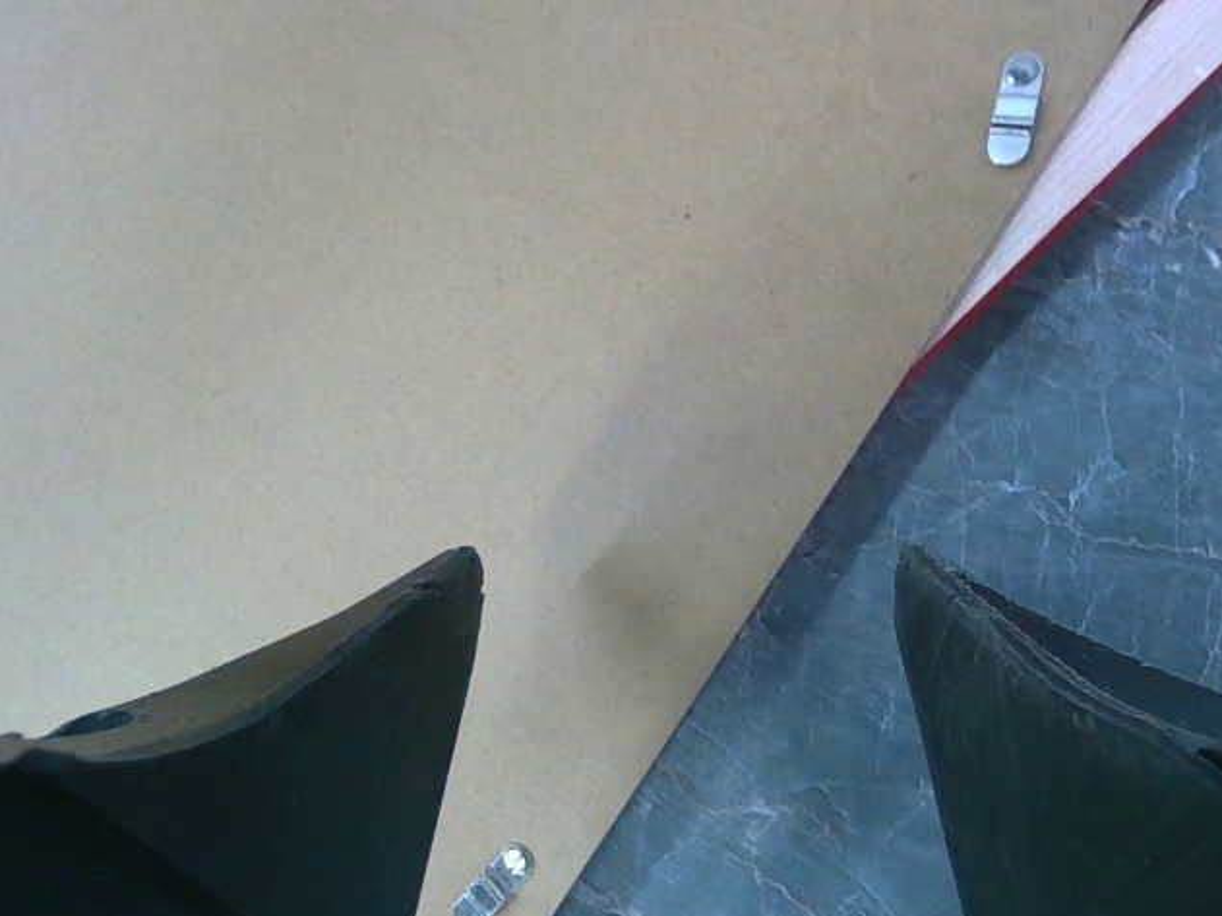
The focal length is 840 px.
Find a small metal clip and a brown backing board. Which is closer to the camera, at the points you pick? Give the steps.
Small metal clip: at (1023, 68), depth ≈ 16.1 cm
Brown backing board: at (378, 281), depth ≈ 19.8 cm
Compare the depths: 16.1 < 19.8
Closer to the camera: small metal clip
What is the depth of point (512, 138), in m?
0.19
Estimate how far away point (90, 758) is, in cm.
5.6
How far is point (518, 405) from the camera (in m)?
0.19
